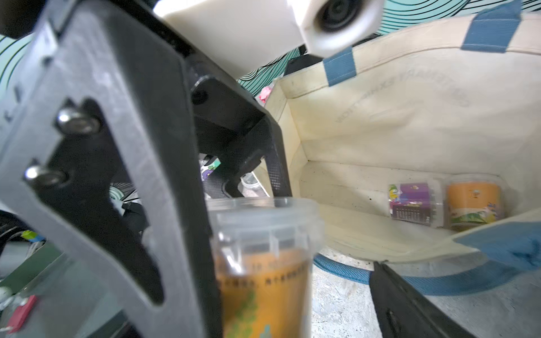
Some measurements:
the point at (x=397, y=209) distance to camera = 12 in.
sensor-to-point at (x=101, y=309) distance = 19 in.
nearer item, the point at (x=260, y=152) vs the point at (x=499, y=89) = The point at (x=260, y=152).
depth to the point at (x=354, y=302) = 11 in.
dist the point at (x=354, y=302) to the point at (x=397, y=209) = 6 in.
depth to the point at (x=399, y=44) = 9 in.
